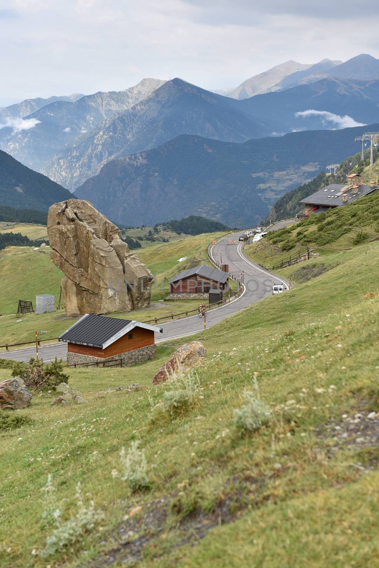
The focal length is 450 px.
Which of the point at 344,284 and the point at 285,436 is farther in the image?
the point at 344,284

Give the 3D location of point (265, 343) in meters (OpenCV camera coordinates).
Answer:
(3.32, 2.62, 19.91)

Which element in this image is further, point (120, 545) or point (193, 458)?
point (193, 458)

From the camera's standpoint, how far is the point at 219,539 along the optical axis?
22.2 ft

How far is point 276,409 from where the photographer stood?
9.72 m

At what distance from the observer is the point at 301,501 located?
22.3ft

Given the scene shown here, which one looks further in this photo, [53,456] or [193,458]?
[53,456]

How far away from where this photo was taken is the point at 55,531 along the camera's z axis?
332 inches

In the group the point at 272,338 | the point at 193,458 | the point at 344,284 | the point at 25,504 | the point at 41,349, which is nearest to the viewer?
the point at 193,458

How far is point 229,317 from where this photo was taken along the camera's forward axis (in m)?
48.0

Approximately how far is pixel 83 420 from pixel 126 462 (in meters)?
8.04

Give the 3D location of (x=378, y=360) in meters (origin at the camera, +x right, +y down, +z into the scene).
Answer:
(4.46, 1.81, 10.73)

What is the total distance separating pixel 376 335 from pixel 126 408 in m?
8.52

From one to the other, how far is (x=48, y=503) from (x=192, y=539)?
15.9 ft

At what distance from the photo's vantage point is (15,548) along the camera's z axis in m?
9.21

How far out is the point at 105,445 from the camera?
42.6ft

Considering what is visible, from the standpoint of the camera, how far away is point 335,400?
31.0 feet

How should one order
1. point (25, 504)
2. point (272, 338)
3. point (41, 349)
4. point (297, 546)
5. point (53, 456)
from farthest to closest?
point (41, 349) > point (272, 338) > point (53, 456) > point (25, 504) > point (297, 546)

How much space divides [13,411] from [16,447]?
694cm

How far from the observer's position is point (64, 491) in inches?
431

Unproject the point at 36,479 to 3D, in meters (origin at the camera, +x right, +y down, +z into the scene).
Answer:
(-4.32, 5.50, 12.80)

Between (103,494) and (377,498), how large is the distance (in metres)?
5.76

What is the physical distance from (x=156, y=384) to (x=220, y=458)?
12.9m
